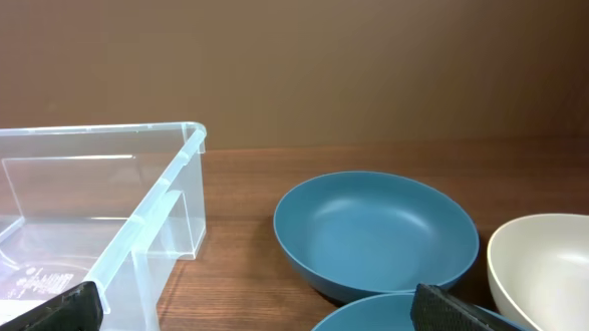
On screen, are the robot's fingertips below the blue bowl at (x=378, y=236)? Yes
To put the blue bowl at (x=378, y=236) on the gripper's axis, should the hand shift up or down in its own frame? Down
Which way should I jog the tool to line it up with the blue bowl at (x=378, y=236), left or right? Right
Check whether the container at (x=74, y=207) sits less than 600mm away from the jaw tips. Yes
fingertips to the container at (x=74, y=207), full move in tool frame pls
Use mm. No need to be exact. 264mm to the left, 149mm down and 316mm forward
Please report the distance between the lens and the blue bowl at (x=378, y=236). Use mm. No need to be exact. 384mm
